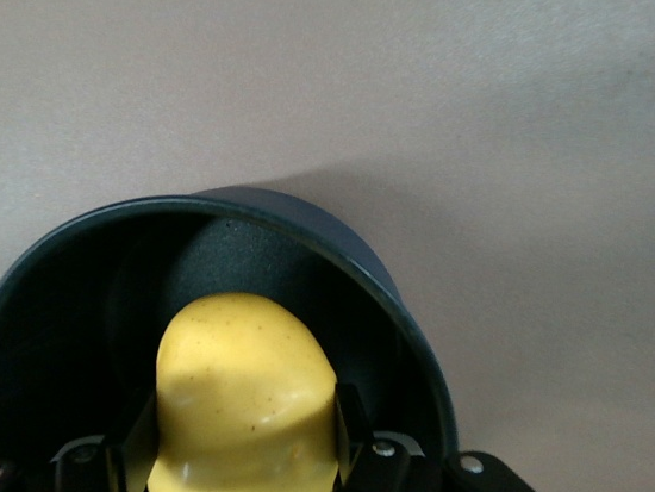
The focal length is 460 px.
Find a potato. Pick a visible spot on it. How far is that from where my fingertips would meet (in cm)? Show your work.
Where the fingertips would meet: at (246, 405), depth ≈ 16.4 cm
Potato: at (245, 398), depth ≈ 13.7 cm
Ahead = object depth - fingertip depth = 13.7 - 16.4 = -2.7 cm
Right of the fingertips ≈ 0.2 cm
Down from the fingertips ≈ -1.2 cm
Total distance = √(ahead² + right² + down²) = √((-2.7)² + 0.2² + (-1.2)²) = 3.0 cm
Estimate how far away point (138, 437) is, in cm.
13.0
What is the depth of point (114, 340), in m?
0.227
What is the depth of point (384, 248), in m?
0.214
